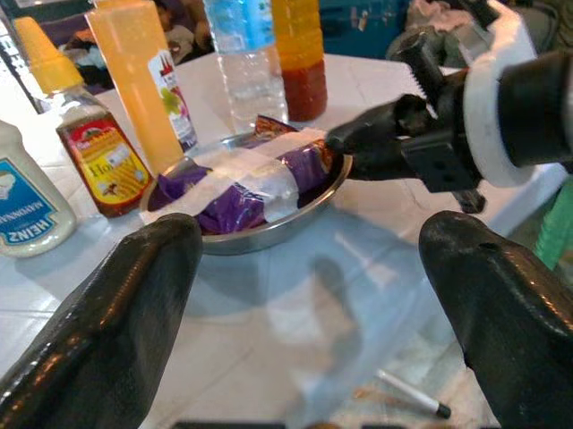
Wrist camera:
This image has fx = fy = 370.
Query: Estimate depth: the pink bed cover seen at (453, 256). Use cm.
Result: I can't find the pink bed cover in this picture.
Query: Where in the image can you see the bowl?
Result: (277, 231)
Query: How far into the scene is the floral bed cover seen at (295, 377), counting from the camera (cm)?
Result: The camera can't see the floral bed cover from here.
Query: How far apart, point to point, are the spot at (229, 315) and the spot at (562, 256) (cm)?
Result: Roughly 119.4 centimetres.
